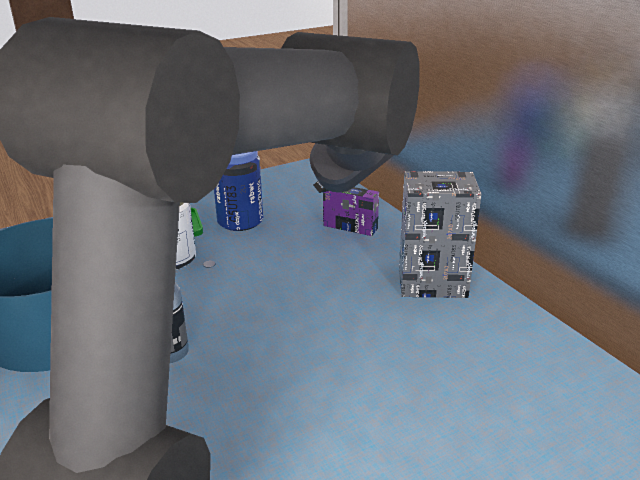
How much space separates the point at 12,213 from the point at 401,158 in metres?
2.044

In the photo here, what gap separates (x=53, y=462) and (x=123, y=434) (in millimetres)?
52

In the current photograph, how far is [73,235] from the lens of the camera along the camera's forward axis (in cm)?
38.1

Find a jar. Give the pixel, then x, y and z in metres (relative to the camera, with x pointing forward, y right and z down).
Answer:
(240, 193), at (1.087, -0.132, -0.077)

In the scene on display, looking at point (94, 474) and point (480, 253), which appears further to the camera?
point (480, 253)

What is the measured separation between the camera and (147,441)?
42.5 centimetres

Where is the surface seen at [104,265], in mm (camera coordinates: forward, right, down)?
(381, -126, 15)

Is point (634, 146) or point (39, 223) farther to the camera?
point (39, 223)

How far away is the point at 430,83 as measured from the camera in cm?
113.7

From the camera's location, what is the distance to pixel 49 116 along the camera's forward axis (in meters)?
0.358

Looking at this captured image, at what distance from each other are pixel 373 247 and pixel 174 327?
1.278ft

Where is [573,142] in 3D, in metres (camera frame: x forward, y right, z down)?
(0.897, 0.347, -0.134)

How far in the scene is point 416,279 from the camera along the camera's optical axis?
934mm

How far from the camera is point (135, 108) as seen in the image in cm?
33.5

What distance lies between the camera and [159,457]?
0.414 metres

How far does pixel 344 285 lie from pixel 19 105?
26.12 inches

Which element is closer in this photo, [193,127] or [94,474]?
[193,127]

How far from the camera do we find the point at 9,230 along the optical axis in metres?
0.908
